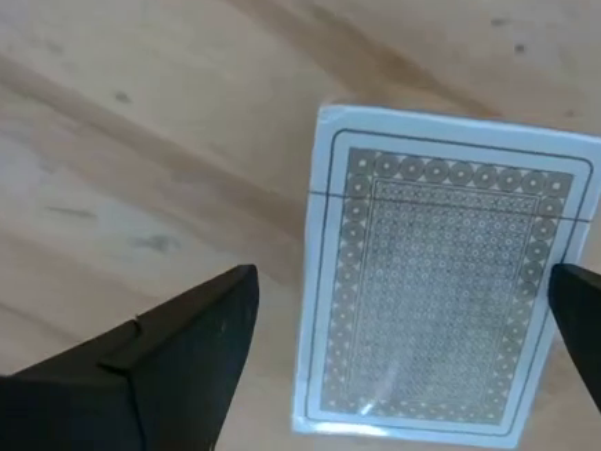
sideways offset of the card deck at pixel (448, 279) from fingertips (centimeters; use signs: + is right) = +1.1
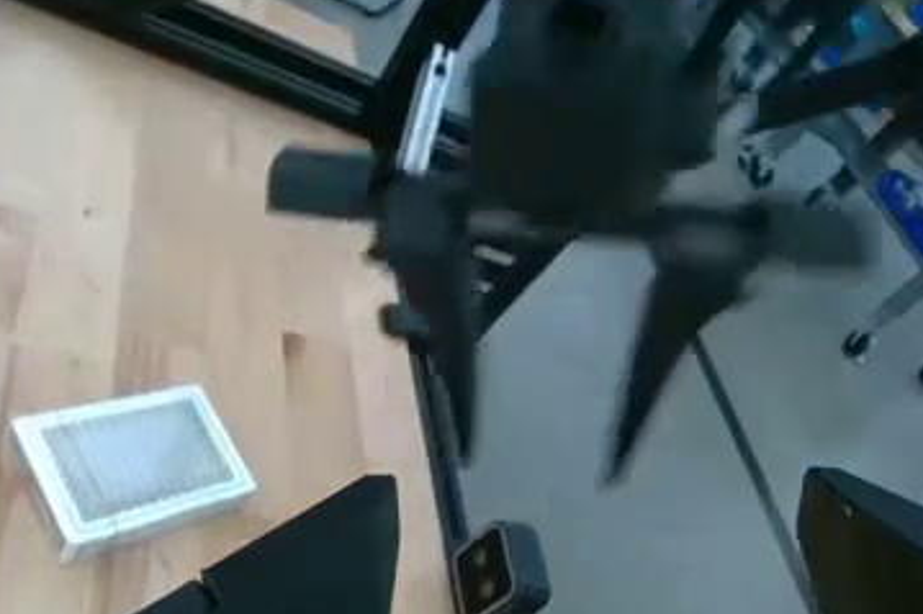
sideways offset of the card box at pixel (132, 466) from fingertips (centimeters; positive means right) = -18.7
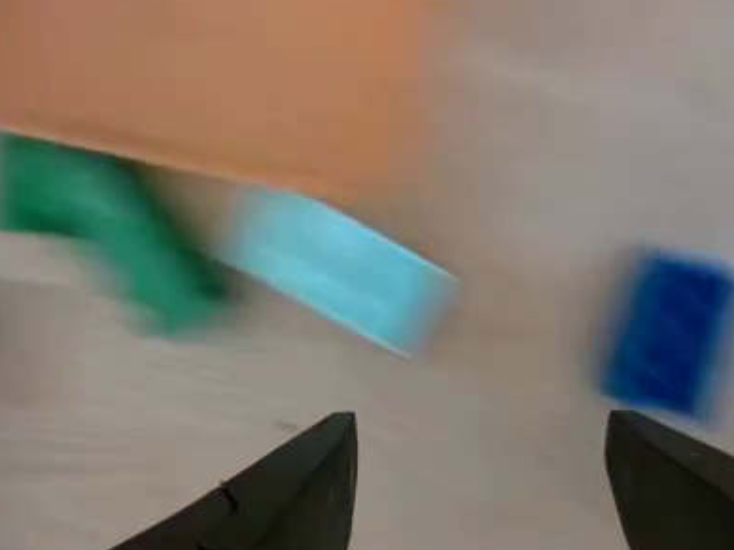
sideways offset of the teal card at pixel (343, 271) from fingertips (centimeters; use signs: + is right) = -3.7
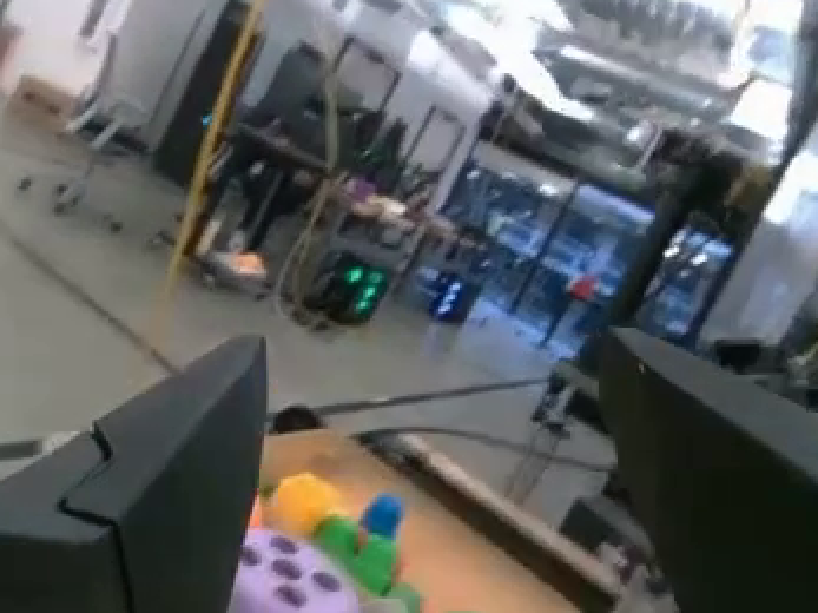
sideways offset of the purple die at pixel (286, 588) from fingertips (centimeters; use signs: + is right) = -4.8
